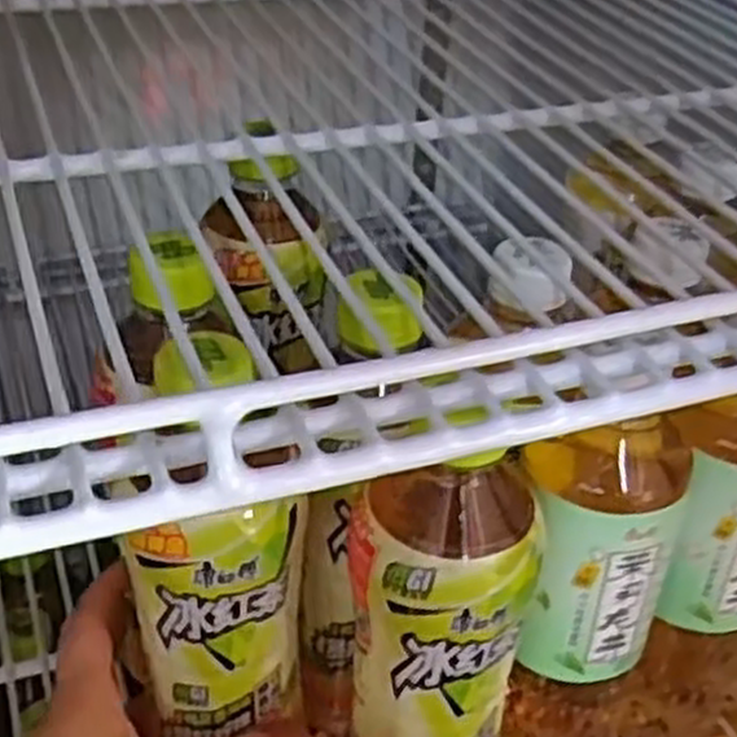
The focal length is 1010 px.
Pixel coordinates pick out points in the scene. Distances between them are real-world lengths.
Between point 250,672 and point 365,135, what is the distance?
202mm

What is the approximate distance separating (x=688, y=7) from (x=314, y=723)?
405 millimetres

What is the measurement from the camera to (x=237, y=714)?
1.241 ft

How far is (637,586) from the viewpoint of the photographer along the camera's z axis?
0.356 meters

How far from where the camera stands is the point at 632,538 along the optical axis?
34.2 centimetres

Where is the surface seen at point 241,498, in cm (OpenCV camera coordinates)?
(-2.7, 2.8, 22.0)

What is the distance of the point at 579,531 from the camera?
0.344m

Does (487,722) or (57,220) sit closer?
(487,722)

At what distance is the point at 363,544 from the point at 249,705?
0.336 ft

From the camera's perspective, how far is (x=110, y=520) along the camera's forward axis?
0.211 meters

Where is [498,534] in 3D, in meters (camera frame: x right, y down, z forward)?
(0.042, 0.053, 0.322)

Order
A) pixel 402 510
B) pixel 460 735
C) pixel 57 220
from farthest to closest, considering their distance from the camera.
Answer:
pixel 57 220, pixel 460 735, pixel 402 510

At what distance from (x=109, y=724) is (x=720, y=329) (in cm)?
24.2

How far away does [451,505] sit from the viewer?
32.0cm

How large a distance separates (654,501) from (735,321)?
0.298ft

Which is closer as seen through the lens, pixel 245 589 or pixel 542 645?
pixel 245 589

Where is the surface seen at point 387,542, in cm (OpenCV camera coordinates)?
(0.6, 5.4, 31.4)

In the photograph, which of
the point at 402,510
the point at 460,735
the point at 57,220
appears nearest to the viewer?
the point at 402,510

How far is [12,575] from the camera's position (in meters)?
0.521

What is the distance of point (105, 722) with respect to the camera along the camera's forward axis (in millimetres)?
352

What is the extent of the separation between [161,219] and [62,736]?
0.778ft

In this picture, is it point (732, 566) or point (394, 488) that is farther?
point (732, 566)

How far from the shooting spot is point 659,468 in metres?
0.346
